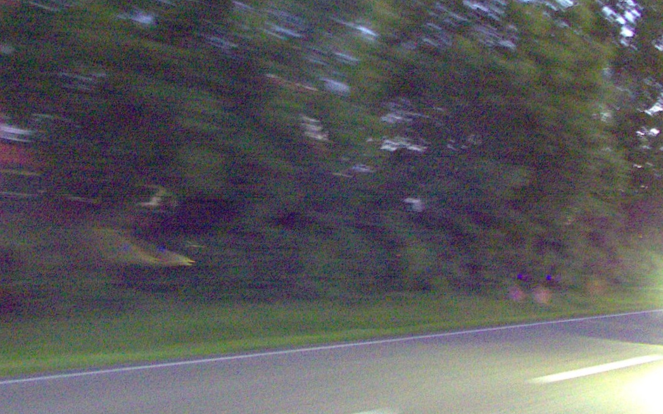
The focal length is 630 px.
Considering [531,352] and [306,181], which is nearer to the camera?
[531,352]

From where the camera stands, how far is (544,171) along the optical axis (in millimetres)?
20276

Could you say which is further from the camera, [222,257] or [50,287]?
[222,257]

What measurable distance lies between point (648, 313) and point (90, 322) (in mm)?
13762

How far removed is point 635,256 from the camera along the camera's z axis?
87.2 ft

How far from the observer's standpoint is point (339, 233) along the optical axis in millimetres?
16979

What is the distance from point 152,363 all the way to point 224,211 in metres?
10.1

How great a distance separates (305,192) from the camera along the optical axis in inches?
644

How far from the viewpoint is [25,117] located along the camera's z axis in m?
14.8

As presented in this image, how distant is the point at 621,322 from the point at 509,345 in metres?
5.22

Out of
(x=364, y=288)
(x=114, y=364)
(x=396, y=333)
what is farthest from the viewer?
(x=364, y=288)

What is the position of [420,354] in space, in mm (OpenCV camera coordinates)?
(1355, 2143, 9341)

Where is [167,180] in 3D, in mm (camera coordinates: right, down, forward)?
(-3534, -545, 13683)

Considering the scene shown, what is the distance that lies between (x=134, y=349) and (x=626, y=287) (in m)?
21.9

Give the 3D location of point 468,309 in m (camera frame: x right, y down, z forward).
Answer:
(3.76, 2.72, 16.99)

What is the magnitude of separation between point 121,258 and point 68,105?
10.3 feet

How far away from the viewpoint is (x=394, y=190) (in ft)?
65.9

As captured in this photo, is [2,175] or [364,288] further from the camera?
[364,288]

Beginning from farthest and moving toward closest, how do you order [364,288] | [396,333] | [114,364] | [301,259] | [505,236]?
[505,236] → [364,288] → [301,259] → [396,333] → [114,364]

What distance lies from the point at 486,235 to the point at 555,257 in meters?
4.78

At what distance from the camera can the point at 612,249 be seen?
2750 centimetres

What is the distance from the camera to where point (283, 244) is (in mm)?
15857

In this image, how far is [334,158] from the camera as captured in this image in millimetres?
16880
